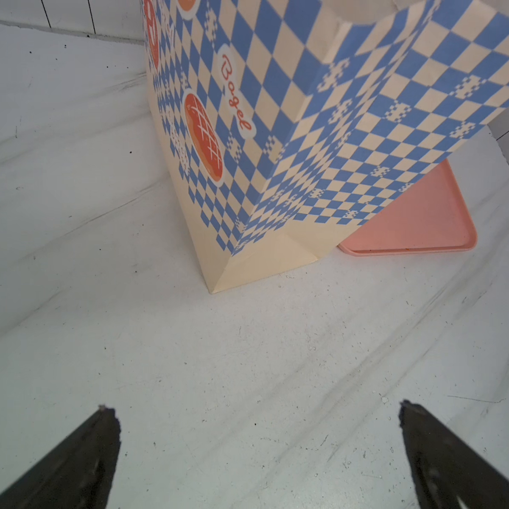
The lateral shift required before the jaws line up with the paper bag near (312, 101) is 22 mm to the right.
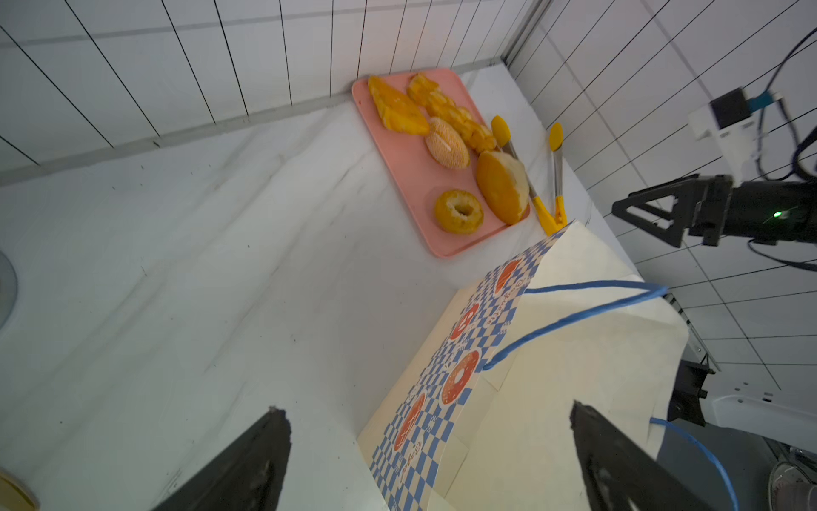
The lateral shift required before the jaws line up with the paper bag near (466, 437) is 74 mm to the right.
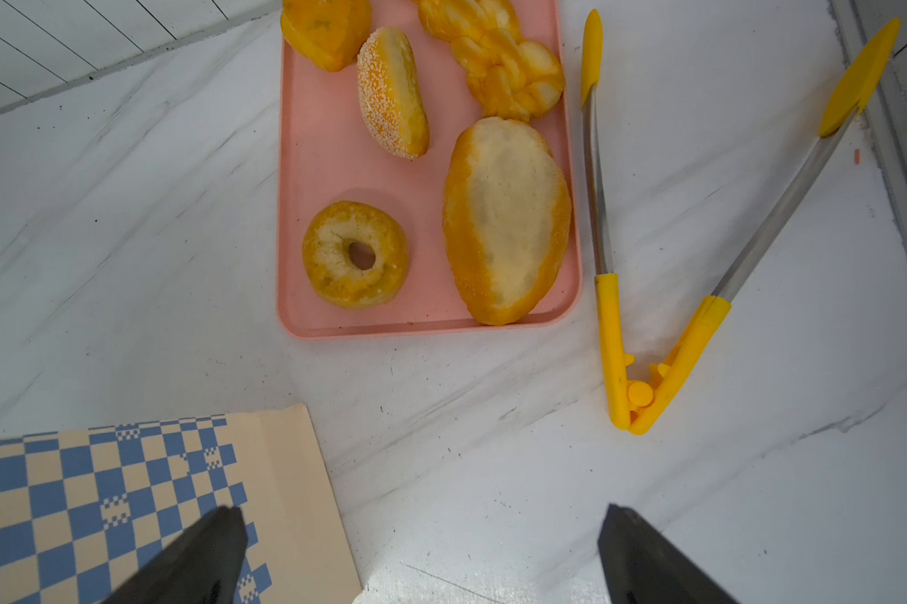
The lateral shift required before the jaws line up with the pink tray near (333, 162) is 90 mm to the left.
